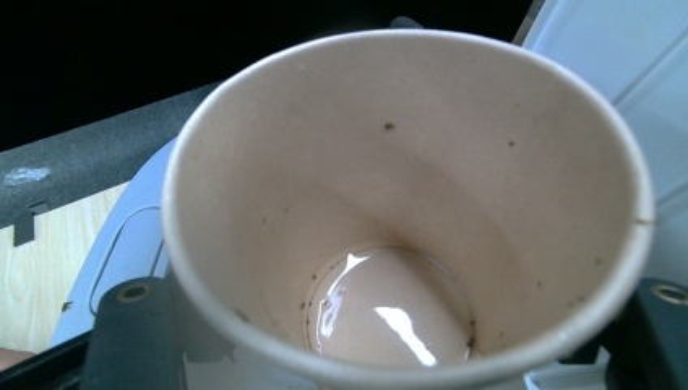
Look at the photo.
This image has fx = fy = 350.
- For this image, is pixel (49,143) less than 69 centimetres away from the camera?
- no
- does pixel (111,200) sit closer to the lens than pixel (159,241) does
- no
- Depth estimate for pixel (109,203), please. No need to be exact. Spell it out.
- forty-five centimetres
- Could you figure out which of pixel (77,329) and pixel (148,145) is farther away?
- pixel (148,145)
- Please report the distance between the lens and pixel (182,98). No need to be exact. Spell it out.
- one hundred fifty-seven centimetres
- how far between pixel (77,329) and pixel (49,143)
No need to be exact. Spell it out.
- one hundred seventy-four centimetres
